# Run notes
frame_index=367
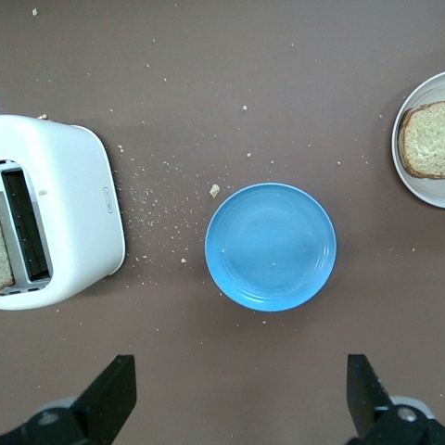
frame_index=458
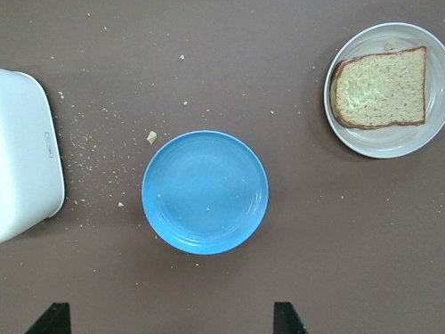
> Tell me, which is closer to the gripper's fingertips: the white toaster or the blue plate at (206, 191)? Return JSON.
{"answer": "white toaster"}
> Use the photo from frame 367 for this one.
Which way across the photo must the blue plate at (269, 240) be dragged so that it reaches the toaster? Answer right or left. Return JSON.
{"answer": "left"}
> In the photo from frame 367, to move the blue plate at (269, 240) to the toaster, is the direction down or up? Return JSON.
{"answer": "up"}
